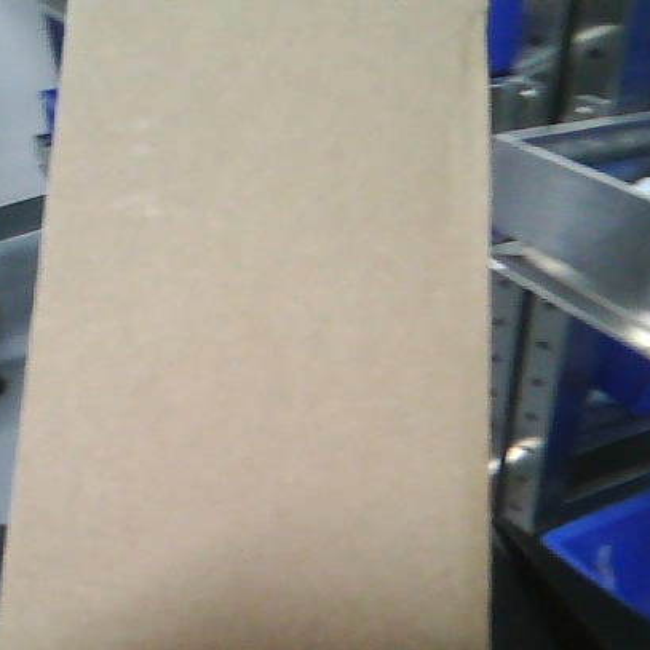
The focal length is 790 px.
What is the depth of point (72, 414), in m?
0.08
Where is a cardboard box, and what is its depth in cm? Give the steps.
Position in the image: (248, 366)
Edge pixels: (26, 383), (487, 383)
Apparent size = 487 - 26 = 461 px
Real size ~ 4.6 cm
Distance = focal length * real size / apparent size = 790 * 4.6 / 461 = 7.9 cm
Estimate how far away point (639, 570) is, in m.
0.84
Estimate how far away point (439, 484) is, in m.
0.08
